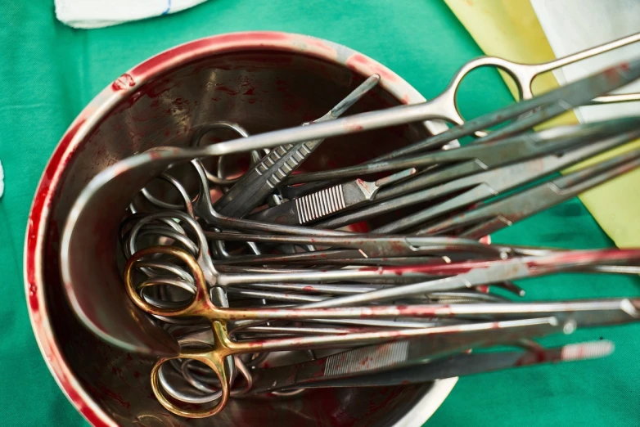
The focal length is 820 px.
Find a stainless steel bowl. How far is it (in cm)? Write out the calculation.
Pixel: (172, 117)
Endpoints: (129, 424), (270, 32)
Span in the image = √((270 − 129)² + (424 − 32)²) = 417 px
True span ≈ 15.3 cm
Depth = focal length × true span / span in the image = 820 × 15.3 / 417 = 30.1 cm
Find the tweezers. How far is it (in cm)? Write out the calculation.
Pixel: (472, 365)
Endpoints: (249, 392), (612, 345)
Span in the image = √((612 − 249)² + (392 − 345)²) = 366 px
True span ≈ 12.0 cm
Depth = focal length × true span / span in the image = 820 × 12.0 / 366 = 26.9 cm
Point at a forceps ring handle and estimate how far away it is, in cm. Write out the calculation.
Pixel: (197, 276)
Endpoints: (126, 265), (212, 303)
Span in the image = √((212 − 126)² + (303 − 265)²) = 94 px
True span ≈ 3.3 cm
Depth = focal length × true span / span in the image = 820 × 3.3 / 94 = 28.8 cm
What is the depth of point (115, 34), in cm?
37.7
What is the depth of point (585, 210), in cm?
38.7
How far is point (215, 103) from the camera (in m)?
0.33
